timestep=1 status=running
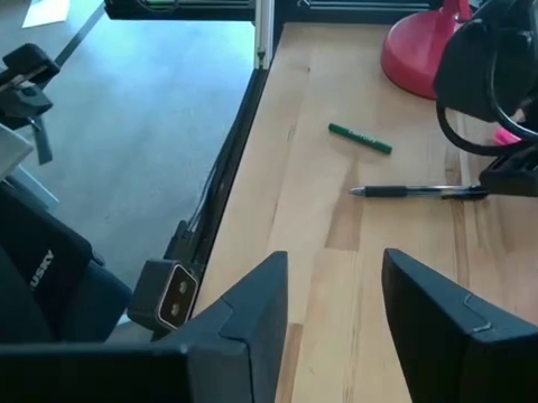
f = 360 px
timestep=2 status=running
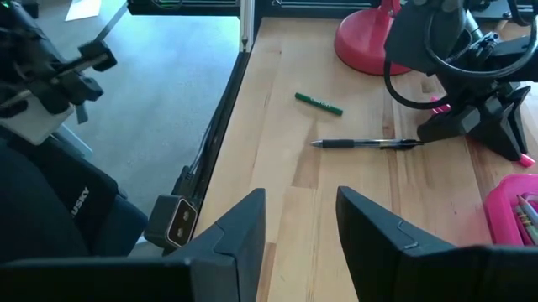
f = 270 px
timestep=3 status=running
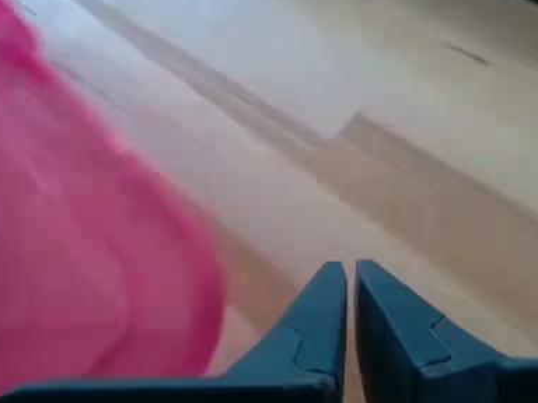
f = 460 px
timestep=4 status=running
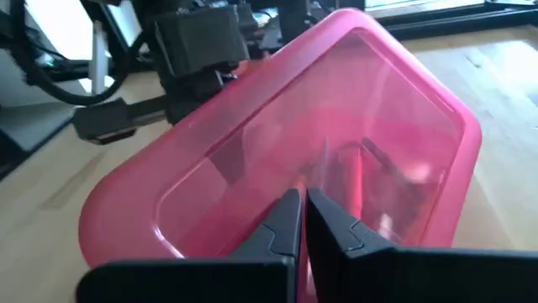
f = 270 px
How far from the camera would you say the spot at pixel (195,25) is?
0.16 meters
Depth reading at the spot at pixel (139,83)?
0.56 meters
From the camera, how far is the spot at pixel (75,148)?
0.41 meters
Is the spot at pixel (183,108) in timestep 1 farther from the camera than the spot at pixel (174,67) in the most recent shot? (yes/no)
yes
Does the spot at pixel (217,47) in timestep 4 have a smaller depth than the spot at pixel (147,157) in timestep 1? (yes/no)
yes
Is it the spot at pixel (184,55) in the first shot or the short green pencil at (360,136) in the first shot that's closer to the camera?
the short green pencil at (360,136) in the first shot
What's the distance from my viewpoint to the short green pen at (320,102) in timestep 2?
0.38 meters
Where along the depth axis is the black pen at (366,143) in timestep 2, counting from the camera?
0.34 meters
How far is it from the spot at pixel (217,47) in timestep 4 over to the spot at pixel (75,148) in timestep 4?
0.36 meters
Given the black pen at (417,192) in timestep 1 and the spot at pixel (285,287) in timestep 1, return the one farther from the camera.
the black pen at (417,192) in timestep 1
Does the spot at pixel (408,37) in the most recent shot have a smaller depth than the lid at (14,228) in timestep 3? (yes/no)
no
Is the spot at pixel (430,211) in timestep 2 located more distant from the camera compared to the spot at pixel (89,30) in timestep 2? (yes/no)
no
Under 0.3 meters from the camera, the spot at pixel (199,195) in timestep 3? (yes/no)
yes
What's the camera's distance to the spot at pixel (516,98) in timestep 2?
0.31 meters
